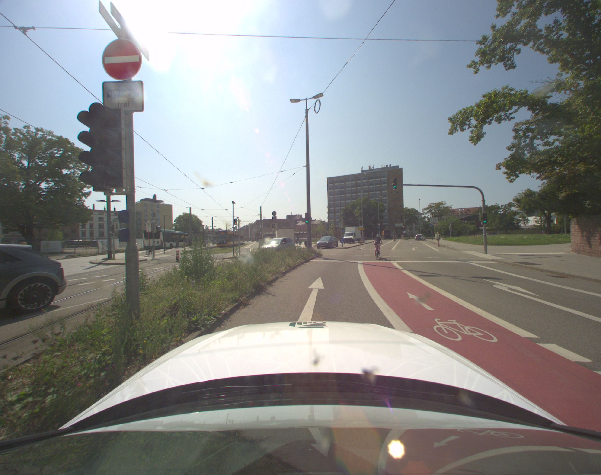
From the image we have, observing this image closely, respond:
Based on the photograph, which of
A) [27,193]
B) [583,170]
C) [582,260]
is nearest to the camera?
[582,260]

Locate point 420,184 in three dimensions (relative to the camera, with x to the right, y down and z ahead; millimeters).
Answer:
(9010, -3968, 17463)

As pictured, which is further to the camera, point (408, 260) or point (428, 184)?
point (428, 184)

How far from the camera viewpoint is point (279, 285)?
23.0ft

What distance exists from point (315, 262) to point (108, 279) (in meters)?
9.45

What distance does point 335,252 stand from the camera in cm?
1999

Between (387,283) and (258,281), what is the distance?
409cm

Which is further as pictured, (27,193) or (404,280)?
(27,193)

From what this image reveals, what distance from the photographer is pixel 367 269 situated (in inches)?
404

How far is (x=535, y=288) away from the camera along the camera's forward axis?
6.45 meters

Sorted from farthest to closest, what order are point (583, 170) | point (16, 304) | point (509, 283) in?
point (583, 170)
point (509, 283)
point (16, 304)

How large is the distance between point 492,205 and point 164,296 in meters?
103

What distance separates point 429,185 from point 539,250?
32.6ft

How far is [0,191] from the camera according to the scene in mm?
29927

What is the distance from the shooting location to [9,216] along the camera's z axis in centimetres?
3389

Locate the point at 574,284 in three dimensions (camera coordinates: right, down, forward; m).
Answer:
(8.43, 1.49, 7.02)

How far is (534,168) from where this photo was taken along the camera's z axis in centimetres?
1535

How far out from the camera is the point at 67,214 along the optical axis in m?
39.5

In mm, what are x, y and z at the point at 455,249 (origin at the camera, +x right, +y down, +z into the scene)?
(15394, 1329, 23028)

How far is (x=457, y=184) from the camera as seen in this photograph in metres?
17.4

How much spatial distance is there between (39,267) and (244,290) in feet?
15.1

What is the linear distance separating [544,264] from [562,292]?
21.9 feet

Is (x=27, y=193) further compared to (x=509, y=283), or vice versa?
(x=27, y=193)
